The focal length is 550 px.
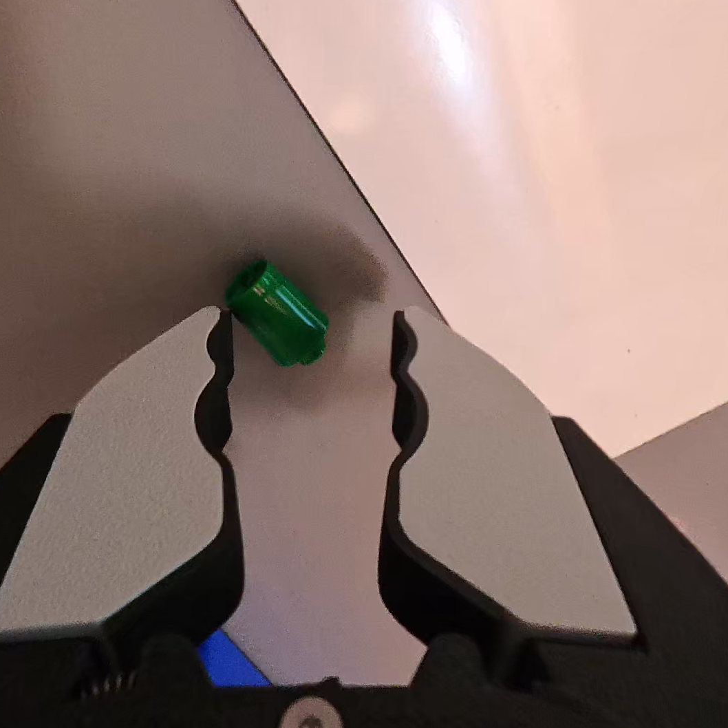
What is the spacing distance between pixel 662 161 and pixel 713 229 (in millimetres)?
30

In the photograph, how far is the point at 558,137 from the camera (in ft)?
0.452

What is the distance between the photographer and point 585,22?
124mm

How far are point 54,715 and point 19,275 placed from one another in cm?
11.3

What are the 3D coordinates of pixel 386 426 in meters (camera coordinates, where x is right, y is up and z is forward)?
(0.006, -0.020, 0.185)

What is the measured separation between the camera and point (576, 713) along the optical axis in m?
0.058

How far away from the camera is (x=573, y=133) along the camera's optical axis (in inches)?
5.43

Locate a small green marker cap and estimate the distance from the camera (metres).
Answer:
(278,315), 0.136 metres

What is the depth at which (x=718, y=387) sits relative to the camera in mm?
205

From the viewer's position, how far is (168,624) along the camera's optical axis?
67 mm

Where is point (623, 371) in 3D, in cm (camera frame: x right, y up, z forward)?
(8.2, -0.2, 19.1)

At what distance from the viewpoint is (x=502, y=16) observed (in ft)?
0.391

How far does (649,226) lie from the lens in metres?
0.158
